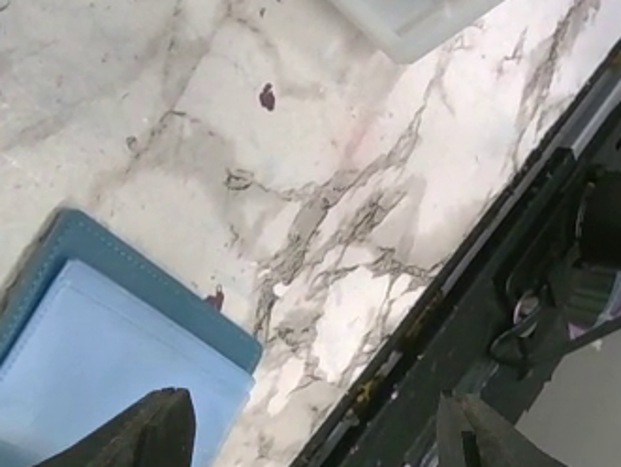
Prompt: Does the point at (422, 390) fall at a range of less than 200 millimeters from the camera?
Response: No.

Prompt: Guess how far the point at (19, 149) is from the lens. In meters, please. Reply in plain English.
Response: The depth of the point at (19, 149) is 0.224 meters.

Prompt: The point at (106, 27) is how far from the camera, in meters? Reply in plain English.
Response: Relative to the camera, the point at (106, 27) sits at a depth of 0.238 meters.

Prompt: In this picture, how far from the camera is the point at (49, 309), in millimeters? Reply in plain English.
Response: The camera is separated from the point at (49, 309) by 225 millimeters.

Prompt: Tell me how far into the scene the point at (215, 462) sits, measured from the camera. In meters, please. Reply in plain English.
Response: From where the picture was taken, the point at (215, 462) is about 0.295 meters away.

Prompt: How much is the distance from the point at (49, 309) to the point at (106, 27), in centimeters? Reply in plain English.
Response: The direct distance between the point at (49, 309) and the point at (106, 27) works out to 8.8 centimeters.

